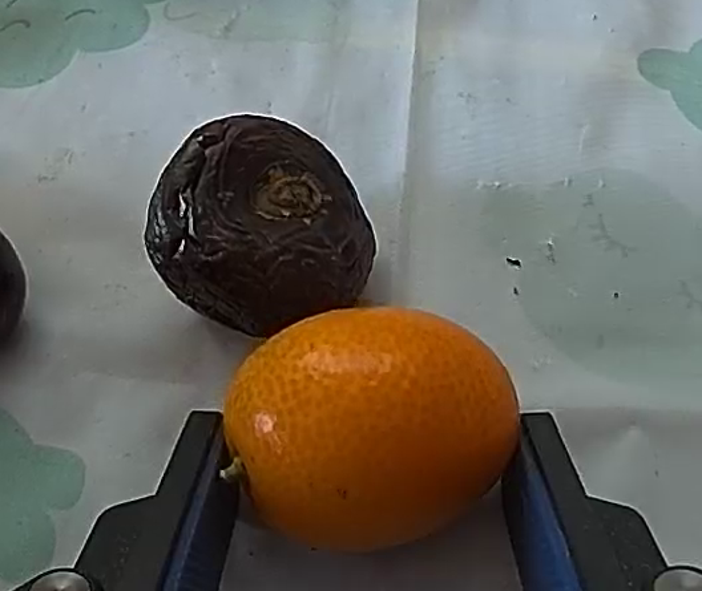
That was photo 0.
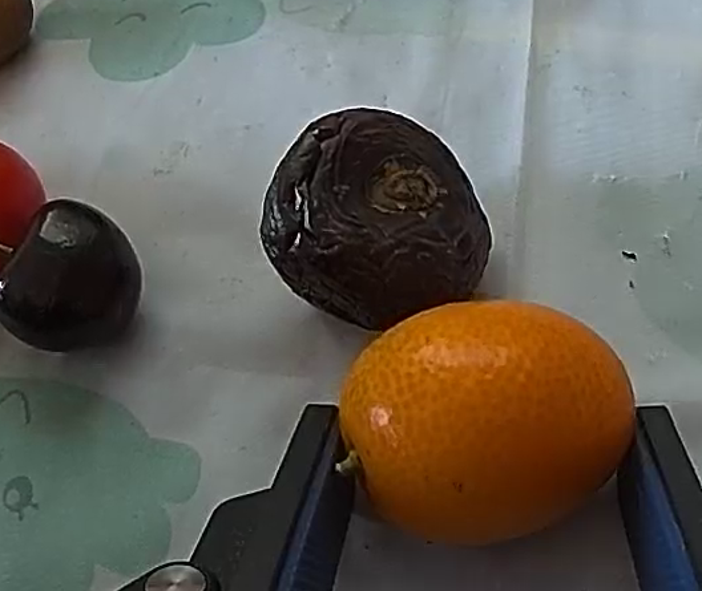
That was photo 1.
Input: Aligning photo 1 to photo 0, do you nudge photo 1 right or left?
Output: left
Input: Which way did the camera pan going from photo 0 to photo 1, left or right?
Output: left
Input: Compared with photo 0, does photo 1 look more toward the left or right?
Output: left
